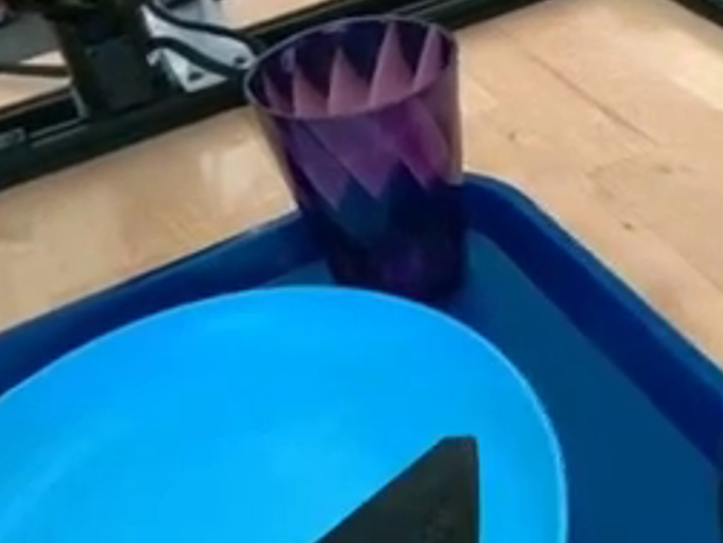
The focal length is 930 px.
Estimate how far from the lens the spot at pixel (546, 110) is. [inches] 21.5 inches
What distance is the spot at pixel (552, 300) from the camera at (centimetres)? 41.9 centimetres
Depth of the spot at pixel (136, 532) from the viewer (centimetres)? 36.5 centimetres
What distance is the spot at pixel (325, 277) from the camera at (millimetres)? 466 millimetres
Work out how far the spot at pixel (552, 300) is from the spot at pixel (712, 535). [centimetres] 14.1 centimetres
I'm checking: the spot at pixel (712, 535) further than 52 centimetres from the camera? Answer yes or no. no
